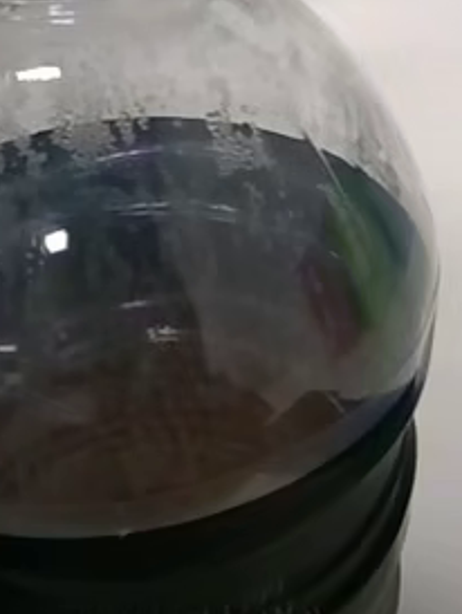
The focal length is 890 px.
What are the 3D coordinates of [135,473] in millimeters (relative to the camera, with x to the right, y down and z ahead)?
(-8, 14, 78)

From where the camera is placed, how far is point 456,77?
1.261 ft

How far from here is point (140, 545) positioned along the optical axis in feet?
0.26

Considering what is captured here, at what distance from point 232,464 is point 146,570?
12 mm

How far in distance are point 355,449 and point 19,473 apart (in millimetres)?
32

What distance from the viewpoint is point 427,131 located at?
351 mm

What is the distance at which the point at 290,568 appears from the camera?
90 mm

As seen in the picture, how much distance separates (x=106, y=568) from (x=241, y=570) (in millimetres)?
13

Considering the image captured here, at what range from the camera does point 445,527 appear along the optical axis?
0.21 meters

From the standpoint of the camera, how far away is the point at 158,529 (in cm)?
8.0

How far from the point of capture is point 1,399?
0.08 meters

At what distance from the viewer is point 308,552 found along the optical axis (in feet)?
0.30

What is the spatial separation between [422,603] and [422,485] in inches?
1.23

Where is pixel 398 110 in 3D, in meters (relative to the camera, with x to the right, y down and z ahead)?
(0.069, -0.082, 0.363)

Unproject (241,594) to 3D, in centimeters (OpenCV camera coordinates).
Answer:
(0.1, 2.7, 8.8)

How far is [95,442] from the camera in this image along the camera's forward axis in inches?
3.05
